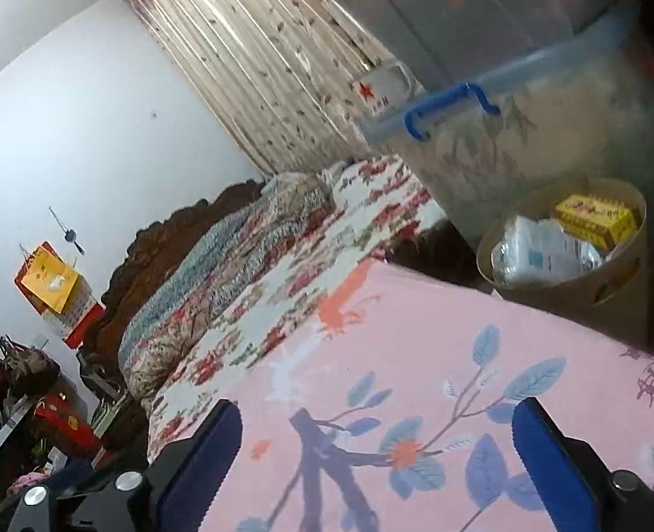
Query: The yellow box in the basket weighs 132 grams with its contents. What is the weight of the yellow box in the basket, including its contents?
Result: 132 grams
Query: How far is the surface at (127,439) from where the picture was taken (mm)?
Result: 1753 mm
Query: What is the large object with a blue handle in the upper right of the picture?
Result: It is a translucent plastic storage container.
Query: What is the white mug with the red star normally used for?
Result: It is normally used for drinking beverages.
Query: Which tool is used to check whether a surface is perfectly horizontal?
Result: A spirit level
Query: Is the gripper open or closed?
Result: The gripper is open.
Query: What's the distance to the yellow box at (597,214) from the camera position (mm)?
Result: 327 mm
